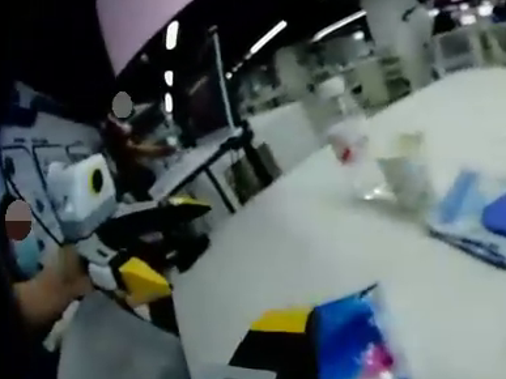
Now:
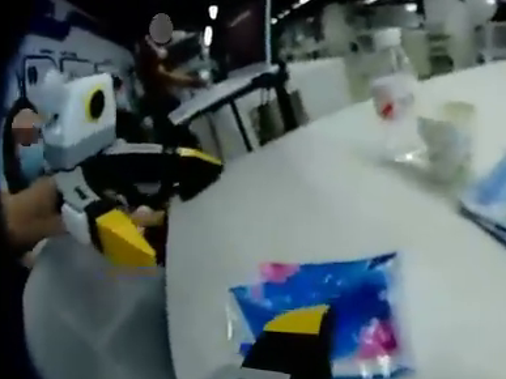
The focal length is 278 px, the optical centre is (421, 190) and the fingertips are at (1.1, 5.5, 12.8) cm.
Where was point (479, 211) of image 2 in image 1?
[445, 229]
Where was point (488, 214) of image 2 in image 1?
[453, 231]
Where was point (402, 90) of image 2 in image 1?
[355, 134]
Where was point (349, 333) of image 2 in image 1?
[351, 357]
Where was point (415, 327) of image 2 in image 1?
[406, 344]
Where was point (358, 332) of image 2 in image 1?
[359, 356]
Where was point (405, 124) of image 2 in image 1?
[365, 164]
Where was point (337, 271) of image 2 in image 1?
[332, 309]
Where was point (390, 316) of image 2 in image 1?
[382, 338]
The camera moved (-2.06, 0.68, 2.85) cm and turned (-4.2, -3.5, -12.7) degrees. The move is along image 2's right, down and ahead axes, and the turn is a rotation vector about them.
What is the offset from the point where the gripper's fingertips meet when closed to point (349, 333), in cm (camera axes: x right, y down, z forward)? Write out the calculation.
Match in image 1: (351, 357)
Lens distortion: too large to triangulate
Estimated depth ≈ 16.9 cm
Right of the camera ≈ -5.0 cm
Down from the camera ≈ 9.9 cm
Offset = (right, down, depth) - fingertips = (-5.0, 9.9, 16.9) - (1.1, 5.5, 12.8) = (-6.1, 4.4, 4.1) cm
Between the fingers? no
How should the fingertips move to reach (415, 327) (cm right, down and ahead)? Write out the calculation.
Match in image 1: (406, 344)
Lens distortion: too large to triangulate
Estimated depth ≈ 17.8 cm
Right of the camera ≈ -0.4 cm
Down from the camera ≈ 9.7 cm
Offset = (right, down, depth) - fingertips = (-0.4, 9.7, 17.8) - (1.1, 5.5, 12.8) = (-1.5, 4.2, 5.0) cm
Between the fingers? no
